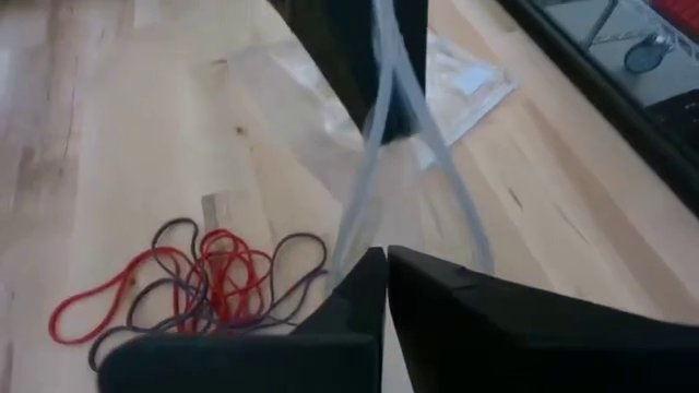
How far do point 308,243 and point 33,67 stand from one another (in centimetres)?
32.9

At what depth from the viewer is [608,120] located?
1.044ft

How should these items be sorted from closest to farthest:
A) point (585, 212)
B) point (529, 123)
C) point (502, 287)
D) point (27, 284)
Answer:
point (502, 287), point (27, 284), point (585, 212), point (529, 123)

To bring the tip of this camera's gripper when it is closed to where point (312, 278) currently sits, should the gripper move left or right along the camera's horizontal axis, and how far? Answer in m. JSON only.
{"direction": "left", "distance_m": 0.036}

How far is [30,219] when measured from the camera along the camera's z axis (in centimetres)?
25.3

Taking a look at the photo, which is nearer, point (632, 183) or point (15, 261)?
point (15, 261)

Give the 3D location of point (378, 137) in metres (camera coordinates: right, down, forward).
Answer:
(0.005, -0.012, 0.070)

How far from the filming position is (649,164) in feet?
0.963

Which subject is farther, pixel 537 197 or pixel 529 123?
pixel 529 123

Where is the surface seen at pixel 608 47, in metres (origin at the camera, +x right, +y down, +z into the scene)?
(1.109, -0.651, 1.504)

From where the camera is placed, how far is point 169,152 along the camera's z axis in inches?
11.35

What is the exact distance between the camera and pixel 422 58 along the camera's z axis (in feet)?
0.226

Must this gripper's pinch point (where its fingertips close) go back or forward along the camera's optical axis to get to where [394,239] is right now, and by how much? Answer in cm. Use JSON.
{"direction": "forward", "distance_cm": 14.4}

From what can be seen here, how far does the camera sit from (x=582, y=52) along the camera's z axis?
345mm

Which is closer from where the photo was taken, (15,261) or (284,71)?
(15,261)

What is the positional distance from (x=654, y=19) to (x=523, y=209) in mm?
1204

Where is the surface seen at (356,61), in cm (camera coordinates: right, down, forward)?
(0.1, -2.5, 6.5)

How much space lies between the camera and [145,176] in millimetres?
275

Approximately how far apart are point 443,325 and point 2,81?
17.69 inches

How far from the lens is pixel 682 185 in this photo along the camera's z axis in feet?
0.905

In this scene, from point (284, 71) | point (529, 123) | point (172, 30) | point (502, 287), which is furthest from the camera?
point (172, 30)

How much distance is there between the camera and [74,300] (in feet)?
0.736

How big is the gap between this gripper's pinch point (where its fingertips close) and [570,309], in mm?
60

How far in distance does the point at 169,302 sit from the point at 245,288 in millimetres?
49

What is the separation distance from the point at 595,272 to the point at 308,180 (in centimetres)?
21.7

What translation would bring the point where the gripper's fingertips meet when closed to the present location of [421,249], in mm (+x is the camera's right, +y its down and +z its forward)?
(39, 17, 141)

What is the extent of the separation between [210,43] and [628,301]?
42.3cm
